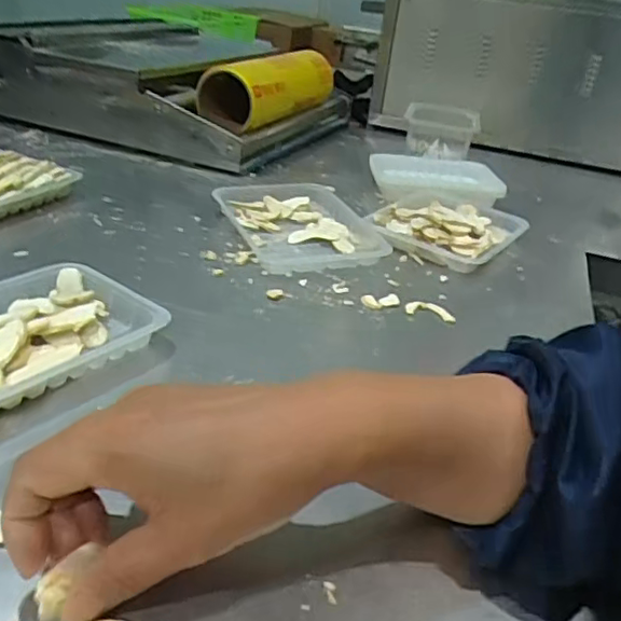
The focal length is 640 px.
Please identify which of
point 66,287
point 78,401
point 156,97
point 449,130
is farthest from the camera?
point 449,130

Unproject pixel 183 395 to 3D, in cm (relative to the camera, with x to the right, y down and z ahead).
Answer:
(-5.4, 3.6, 27.3)

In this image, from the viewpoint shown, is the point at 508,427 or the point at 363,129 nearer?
the point at 508,427

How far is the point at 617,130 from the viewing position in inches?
49.67

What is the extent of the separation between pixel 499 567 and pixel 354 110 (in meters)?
1.11

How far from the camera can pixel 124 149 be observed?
2.863 feet

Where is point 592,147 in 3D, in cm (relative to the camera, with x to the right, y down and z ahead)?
(56.3, -32.6, 127.9)

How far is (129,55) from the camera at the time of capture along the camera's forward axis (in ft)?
3.55

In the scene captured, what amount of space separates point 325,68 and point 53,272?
2.495 ft

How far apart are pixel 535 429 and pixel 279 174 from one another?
71.7cm

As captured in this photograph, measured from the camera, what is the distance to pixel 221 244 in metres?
0.64

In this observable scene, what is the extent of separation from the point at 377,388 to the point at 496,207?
1.865ft

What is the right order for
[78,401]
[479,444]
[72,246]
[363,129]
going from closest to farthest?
[479,444], [78,401], [72,246], [363,129]

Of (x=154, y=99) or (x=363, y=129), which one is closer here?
(x=154, y=99)

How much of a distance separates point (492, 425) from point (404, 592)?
0.09 metres

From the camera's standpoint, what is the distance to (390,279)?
597mm

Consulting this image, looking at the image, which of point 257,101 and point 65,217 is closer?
point 65,217

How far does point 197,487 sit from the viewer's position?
0.25 m

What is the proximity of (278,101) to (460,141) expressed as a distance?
378 mm

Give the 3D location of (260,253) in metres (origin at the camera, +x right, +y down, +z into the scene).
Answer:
(-0.047, -0.053, 0.605)

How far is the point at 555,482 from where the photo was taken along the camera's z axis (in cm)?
28.8

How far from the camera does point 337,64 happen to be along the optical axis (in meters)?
1.54

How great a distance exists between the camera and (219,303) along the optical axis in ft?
1.71
